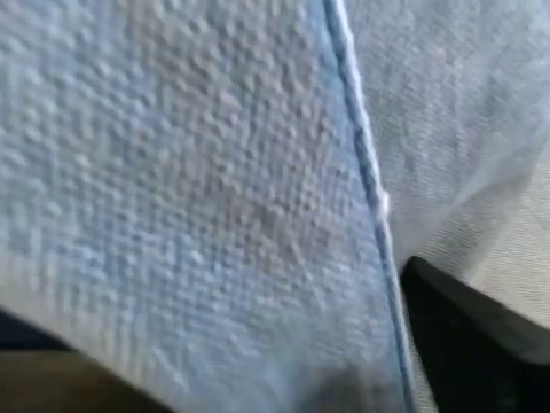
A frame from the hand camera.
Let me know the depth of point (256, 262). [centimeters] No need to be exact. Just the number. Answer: 7
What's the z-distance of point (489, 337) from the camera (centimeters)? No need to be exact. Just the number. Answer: 6
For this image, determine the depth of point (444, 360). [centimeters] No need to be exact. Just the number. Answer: 8
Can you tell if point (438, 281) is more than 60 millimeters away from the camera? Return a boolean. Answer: True
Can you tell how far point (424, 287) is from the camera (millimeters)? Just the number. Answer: 85
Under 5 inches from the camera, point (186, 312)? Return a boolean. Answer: True
